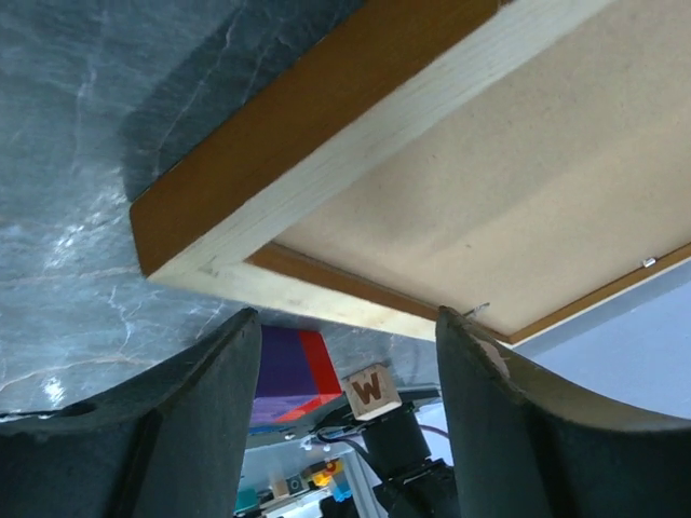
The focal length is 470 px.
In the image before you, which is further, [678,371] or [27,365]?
[678,371]

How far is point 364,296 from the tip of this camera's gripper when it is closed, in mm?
19

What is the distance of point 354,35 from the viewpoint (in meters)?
0.083

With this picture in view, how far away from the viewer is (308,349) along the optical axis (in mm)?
214

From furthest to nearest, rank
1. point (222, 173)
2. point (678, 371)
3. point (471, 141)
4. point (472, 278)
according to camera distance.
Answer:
point (678, 371) > point (472, 278) > point (471, 141) > point (222, 173)

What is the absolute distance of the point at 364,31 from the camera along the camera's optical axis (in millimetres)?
82

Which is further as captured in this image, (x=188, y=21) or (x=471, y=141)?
(x=471, y=141)

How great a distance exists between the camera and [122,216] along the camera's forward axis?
0.109 m

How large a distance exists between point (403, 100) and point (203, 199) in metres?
0.044

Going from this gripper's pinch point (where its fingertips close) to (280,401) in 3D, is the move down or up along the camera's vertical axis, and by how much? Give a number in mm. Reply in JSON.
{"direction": "down", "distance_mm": 39}

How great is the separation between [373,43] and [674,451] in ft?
0.235

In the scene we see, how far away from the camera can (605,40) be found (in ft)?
0.362

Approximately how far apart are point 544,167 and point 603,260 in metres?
0.161

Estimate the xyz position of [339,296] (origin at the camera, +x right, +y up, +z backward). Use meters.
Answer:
(-0.002, -0.012, -0.152)

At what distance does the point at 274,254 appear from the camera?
126mm

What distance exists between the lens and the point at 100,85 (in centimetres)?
7.9

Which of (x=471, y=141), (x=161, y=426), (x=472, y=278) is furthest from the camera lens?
(x=472, y=278)

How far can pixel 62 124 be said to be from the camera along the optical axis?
0.272ft

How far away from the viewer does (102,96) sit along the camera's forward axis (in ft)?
0.266

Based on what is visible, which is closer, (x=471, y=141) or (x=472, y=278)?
(x=471, y=141)

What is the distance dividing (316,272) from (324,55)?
0.235ft

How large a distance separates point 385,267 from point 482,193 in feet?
0.144

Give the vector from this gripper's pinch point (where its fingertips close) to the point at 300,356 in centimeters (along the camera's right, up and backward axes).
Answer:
(-2.0, -2.4, -5.7)

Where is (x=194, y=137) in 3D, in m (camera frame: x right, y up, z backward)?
(-0.031, 0.025, -0.097)

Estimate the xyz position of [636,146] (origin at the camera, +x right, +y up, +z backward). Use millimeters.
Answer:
(106, 41, -167)

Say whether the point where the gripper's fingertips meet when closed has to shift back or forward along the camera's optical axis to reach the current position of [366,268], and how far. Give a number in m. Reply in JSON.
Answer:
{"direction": "forward", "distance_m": 0.020}
